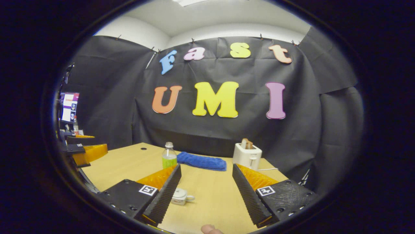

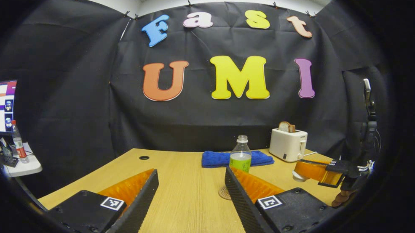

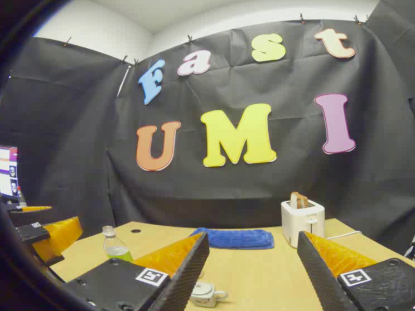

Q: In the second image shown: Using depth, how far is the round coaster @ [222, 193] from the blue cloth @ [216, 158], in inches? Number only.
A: 10.4
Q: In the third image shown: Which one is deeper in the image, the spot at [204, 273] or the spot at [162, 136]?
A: spot at [162, 136]
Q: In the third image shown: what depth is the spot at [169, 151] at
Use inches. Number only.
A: 39.0
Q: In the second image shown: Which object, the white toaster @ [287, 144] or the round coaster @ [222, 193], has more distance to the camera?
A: white toaster
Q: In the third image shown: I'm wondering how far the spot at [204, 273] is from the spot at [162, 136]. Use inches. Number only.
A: 32.5
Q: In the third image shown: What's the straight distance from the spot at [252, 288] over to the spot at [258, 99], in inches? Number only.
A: 34.4
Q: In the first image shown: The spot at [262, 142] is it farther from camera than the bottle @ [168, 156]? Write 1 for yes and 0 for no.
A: 1
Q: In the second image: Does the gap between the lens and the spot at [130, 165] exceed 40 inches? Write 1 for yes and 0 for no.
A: 0
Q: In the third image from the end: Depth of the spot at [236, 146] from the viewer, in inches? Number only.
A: 25.0
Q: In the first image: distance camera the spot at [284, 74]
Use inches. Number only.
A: 23.6
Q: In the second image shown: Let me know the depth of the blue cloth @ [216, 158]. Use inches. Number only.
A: 23.3
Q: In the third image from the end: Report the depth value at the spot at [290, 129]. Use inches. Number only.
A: 22.6
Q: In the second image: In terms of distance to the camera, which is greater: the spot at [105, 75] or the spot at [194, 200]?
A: spot at [105, 75]
